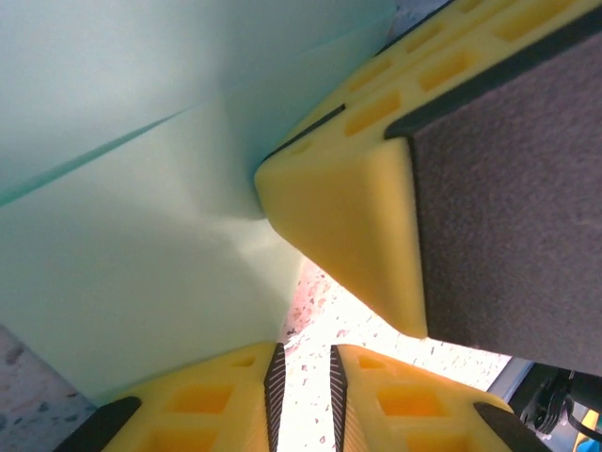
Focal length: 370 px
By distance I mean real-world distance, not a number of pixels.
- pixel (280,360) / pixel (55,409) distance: 5 cm.
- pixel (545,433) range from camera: 30 cm.
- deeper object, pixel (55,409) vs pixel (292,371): Pixel (292,371).
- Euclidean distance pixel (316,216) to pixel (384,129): 2 cm.
